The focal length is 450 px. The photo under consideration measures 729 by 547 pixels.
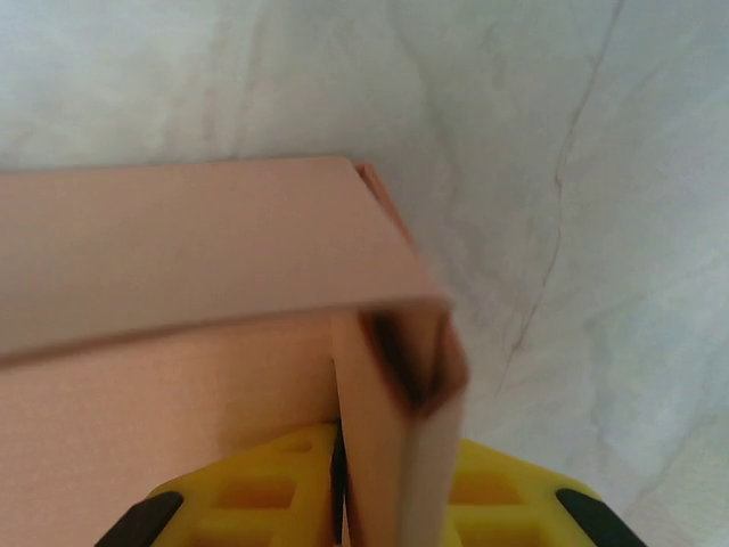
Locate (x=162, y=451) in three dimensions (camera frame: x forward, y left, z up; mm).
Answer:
(83, 37, -33)

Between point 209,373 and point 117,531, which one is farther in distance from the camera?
point 209,373

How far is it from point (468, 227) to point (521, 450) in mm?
72

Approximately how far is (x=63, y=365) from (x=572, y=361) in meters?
0.098

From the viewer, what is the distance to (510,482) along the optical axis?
2.58 inches

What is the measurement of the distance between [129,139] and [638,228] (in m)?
0.085

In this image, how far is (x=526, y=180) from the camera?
7.1 cm

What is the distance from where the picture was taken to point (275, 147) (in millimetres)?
60

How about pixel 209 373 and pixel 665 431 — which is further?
pixel 665 431

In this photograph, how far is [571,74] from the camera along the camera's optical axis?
0.209 ft

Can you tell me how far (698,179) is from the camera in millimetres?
80

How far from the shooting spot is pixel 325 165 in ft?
0.198

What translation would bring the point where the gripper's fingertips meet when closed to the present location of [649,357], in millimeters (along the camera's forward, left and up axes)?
(13, -68, 15)

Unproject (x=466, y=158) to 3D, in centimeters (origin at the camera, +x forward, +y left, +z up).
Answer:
(6.7, -1.6, 1.7)

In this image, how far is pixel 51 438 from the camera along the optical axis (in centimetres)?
7.4

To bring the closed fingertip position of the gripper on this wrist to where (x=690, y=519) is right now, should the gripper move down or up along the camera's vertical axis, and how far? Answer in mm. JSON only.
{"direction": "down", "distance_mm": 58}

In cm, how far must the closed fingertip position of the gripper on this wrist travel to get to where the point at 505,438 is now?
3.9

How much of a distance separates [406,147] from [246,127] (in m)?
0.022

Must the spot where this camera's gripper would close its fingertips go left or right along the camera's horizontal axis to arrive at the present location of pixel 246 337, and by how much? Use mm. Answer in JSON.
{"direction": "left", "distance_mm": 21}

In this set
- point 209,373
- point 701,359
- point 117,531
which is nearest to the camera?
point 117,531

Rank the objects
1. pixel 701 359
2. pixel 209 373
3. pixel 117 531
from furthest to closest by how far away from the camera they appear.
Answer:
pixel 701 359, pixel 209 373, pixel 117 531

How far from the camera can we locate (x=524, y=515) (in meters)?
0.057

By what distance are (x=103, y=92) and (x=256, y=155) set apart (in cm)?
1.9

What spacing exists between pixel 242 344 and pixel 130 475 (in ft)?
0.118

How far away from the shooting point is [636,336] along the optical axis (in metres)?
0.100

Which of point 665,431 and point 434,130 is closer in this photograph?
point 434,130

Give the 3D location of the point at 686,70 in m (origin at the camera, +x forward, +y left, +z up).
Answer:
(0.067, -0.050, 0.031)
